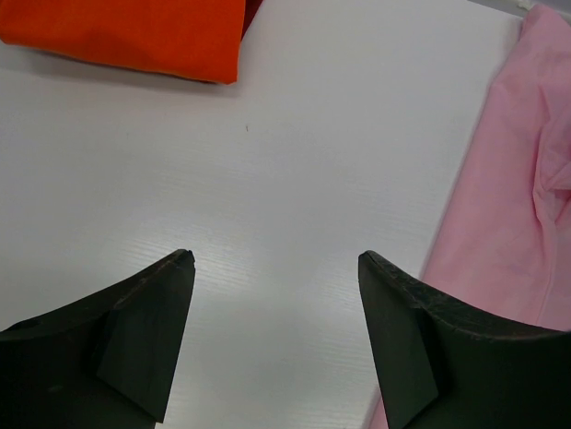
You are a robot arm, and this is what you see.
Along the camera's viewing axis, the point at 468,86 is 0.416 m out.
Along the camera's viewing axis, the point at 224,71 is 0.342 m out.
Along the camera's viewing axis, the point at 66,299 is 0.312 m out.
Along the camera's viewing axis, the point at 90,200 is 0.333 m out.
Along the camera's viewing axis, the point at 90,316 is 0.080 m out.
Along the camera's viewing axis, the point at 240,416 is 0.311 m out.
